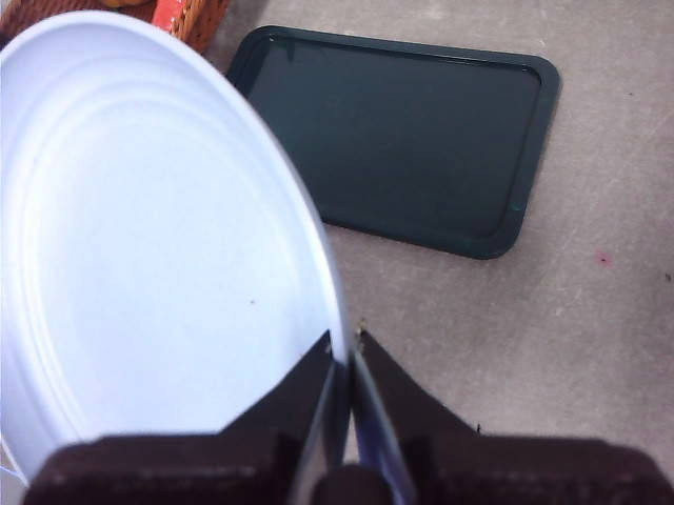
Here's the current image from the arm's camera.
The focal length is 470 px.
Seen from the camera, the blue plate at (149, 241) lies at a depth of seventeen centimetres.
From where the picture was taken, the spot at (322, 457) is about ten centimetres away.
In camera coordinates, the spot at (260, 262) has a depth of fifteen centimetres.
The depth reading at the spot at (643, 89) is thirty-four centimetres.
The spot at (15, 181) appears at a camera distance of nineteen centimetres.
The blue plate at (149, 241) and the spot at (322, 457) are eleven centimetres apart.
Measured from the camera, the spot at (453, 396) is thirty centimetres away.
